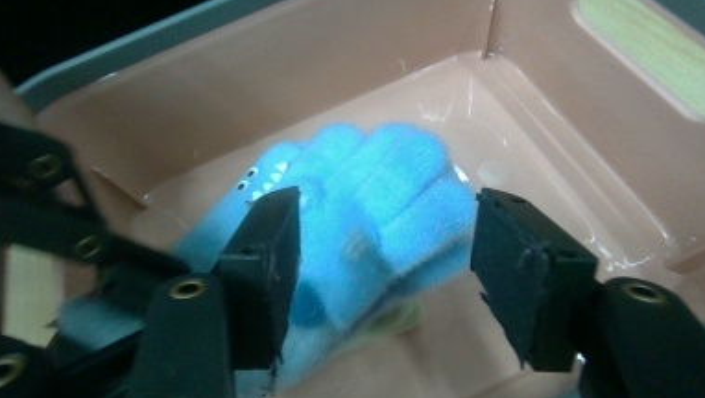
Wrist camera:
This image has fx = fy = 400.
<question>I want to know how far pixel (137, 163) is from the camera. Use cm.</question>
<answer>22.0 cm</answer>
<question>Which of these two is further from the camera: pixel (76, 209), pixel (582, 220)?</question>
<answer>pixel (582, 220)</answer>
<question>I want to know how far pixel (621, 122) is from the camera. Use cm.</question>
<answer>18.6 cm</answer>
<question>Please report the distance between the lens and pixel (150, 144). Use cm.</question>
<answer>21.5 cm</answer>
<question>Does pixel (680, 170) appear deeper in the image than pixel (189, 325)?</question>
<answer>yes</answer>
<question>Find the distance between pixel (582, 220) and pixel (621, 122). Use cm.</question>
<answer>4.8 cm</answer>
